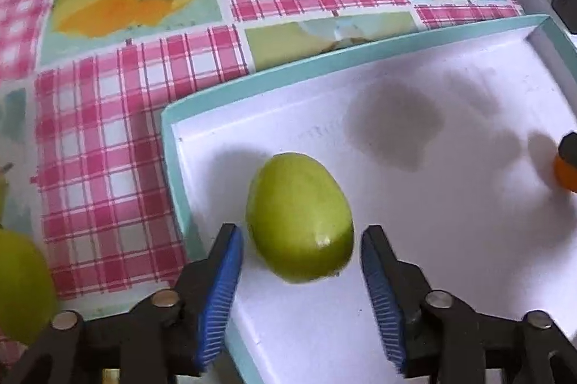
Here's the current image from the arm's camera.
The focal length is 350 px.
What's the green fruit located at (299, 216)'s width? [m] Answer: 0.034 meters
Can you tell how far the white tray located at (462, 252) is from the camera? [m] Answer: 0.157 meters
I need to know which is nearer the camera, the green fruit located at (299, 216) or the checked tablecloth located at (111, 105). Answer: the green fruit
